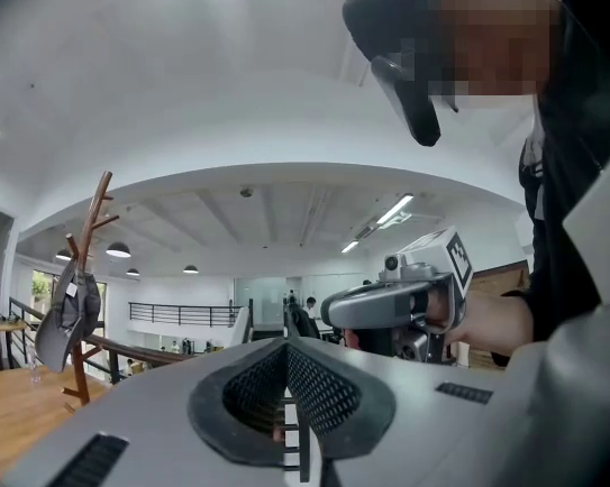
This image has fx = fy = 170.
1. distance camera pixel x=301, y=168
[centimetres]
116.2 cm from the camera.
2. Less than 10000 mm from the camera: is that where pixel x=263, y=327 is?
yes
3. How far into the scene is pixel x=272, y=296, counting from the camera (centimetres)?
It's 627.9 cm away.
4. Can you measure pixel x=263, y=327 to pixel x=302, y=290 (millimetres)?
Roughly 2146 mm.
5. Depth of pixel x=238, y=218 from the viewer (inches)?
It's 177.8 in away.
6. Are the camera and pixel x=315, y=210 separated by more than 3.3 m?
yes
